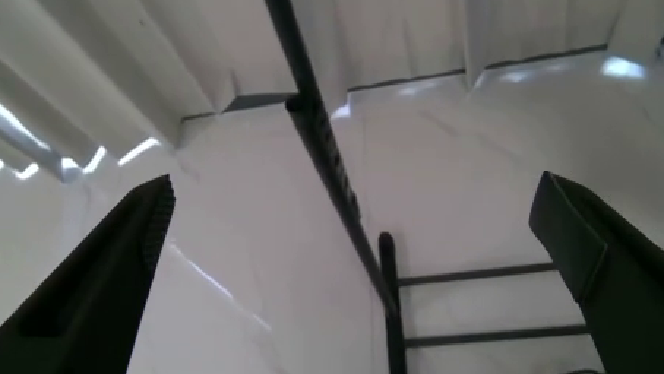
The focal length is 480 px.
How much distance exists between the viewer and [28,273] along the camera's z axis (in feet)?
4.459

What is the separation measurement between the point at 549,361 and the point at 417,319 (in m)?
0.275

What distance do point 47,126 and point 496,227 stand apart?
1.277 m

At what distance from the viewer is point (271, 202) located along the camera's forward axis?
51.79 inches

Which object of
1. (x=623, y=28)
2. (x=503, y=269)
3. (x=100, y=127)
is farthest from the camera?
(x=100, y=127)

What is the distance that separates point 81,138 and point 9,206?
0.356 m

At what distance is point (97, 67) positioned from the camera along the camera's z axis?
1174mm

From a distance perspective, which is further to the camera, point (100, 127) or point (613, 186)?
point (100, 127)

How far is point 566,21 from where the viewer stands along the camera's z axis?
1264 millimetres

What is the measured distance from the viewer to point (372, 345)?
1056mm

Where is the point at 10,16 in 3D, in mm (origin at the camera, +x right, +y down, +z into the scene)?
(-730, -388, 1057)

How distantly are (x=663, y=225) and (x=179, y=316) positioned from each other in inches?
45.37

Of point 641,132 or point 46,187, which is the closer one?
point 641,132

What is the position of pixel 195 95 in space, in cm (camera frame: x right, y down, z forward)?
(-41.9, -27.8, 144.8)

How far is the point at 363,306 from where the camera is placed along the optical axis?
110.9 cm

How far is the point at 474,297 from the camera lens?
41.87 inches

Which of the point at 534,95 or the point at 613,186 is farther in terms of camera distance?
the point at 534,95

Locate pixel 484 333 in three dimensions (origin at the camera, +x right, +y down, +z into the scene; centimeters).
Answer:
(32.5, 31.6, 101.8)

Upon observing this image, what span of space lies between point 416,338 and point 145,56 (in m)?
1.012

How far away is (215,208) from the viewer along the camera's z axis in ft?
4.404

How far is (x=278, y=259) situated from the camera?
1.220 meters

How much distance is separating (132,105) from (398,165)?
0.753 m

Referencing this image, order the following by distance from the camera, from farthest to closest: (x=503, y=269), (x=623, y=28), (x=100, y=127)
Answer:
(x=100, y=127)
(x=623, y=28)
(x=503, y=269)
